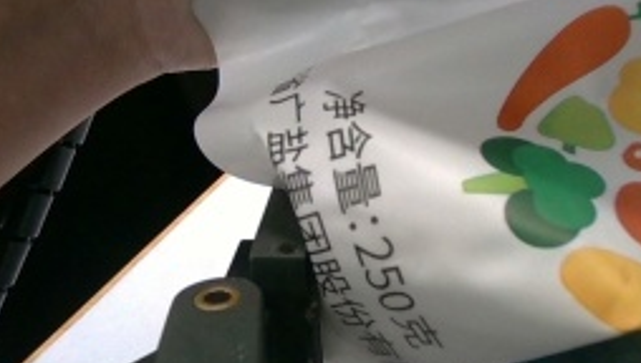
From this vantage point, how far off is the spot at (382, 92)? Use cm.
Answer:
7.7 centimetres
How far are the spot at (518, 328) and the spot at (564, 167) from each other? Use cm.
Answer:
2.1 centimetres
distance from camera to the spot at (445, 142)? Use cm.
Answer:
7.4 centimetres
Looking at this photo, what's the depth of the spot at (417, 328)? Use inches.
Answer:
2.9 inches
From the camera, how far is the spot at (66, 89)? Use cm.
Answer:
12.8 centimetres
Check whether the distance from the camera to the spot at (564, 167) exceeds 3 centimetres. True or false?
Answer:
true
